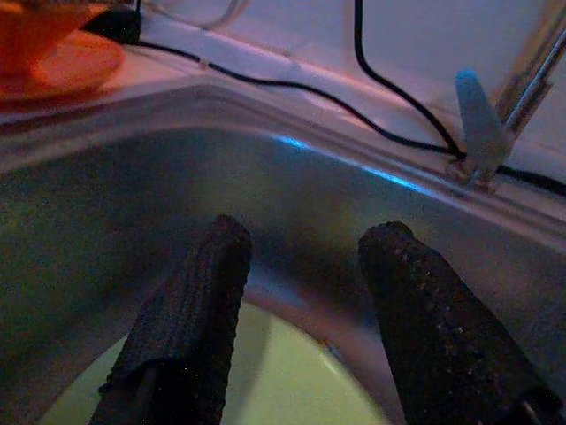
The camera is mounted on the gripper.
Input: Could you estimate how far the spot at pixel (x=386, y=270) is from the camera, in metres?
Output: roughly 0.085 metres
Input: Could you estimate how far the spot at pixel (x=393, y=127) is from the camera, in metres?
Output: roughly 0.340 metres
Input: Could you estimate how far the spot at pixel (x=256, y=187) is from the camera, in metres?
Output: roughly 0.305 metres
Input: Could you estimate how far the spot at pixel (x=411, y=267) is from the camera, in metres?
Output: roughly 0.076 metres
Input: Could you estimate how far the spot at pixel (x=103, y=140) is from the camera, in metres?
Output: roughly 0.225 metres
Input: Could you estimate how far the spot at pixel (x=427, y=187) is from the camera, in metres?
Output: roughly 0.277 metres
